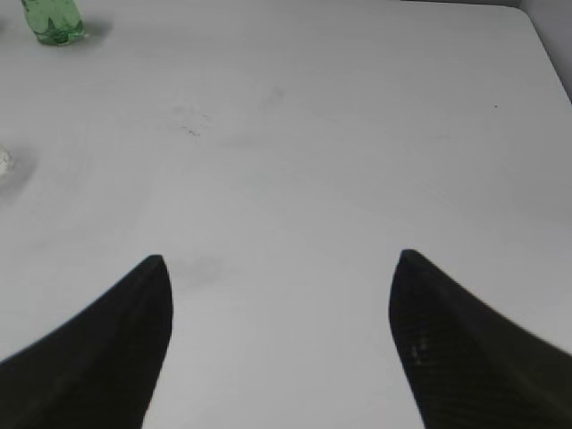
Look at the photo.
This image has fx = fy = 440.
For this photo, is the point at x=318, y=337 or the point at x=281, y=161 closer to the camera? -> The point at x=318, y=337 is nearer the lens.
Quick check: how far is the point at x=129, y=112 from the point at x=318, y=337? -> approx 12.3 inches
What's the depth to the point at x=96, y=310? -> Maybe 3.4 inches.
